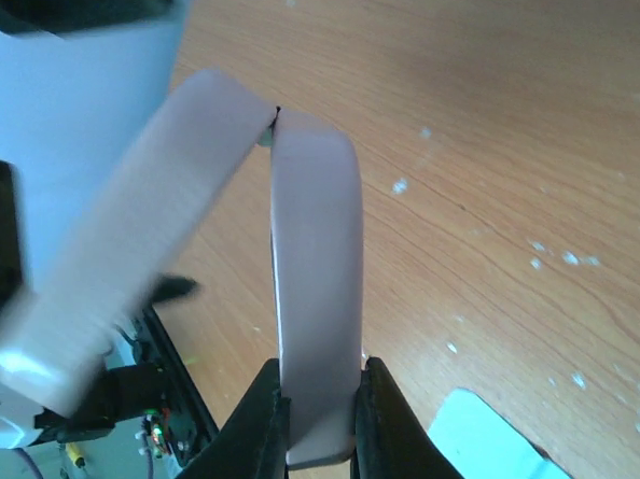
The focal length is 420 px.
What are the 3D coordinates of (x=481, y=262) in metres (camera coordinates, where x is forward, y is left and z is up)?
(0.246, -0.093, -0.013)

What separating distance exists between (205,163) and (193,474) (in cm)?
5.0

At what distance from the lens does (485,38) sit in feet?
0.810

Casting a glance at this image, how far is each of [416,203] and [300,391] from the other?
0.221 meters

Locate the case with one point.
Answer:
[315, 277]

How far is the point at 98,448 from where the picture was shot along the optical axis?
0.712 m

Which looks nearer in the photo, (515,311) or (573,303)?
(573,303)

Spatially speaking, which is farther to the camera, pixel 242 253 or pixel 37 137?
pixel 37 137

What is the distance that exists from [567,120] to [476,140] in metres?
0.049

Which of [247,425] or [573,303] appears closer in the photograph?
[247,425]

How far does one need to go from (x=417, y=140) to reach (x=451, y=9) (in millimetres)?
84

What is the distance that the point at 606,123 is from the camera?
0.663 ft

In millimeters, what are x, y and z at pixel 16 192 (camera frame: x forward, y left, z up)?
(161, 118, 18)

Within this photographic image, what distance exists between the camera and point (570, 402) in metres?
0.211

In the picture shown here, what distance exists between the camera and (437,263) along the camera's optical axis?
0.873 feet

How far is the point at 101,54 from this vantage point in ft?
1.857

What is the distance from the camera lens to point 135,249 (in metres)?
0.081

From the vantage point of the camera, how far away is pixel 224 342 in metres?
0.446
